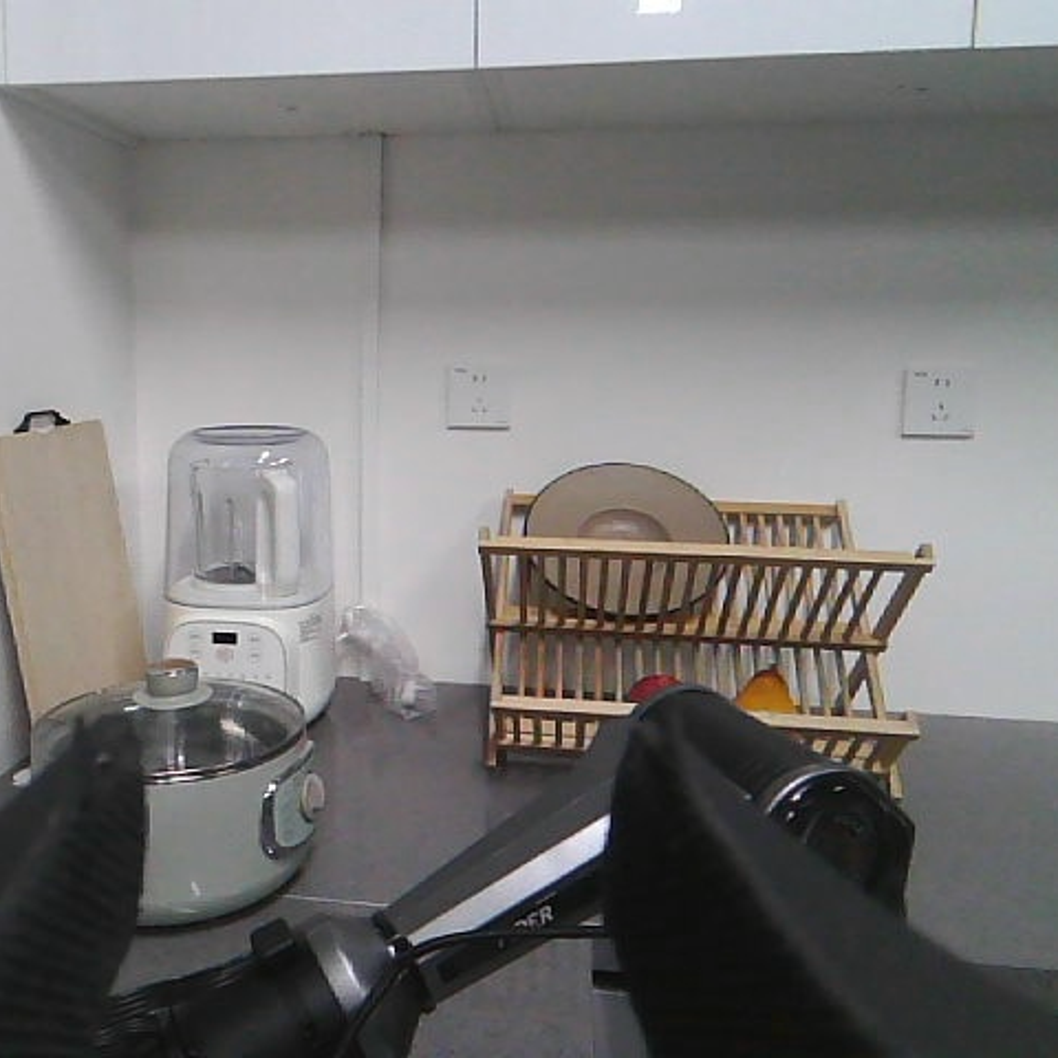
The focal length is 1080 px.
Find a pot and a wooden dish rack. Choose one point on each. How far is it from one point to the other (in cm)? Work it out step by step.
Pot: at (197, 796), depth ~ 86.5 cm
Wooden dish rack: at (704, 629), depth ~ 122.3 cm
Offset across the image ~ 51.5 cm
Depth offset = 122.3 - 86.5 = 35.8 cm
Total distance = sqrt(offset across the image**2 + depth offset**2) = sqrt(51.5**2 + 35.8**2) = 62.7 cm
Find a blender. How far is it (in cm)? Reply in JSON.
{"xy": [247, 541], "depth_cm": 131.9}
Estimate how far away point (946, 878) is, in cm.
96.3
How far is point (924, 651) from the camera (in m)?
1.378
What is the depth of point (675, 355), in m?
1.385
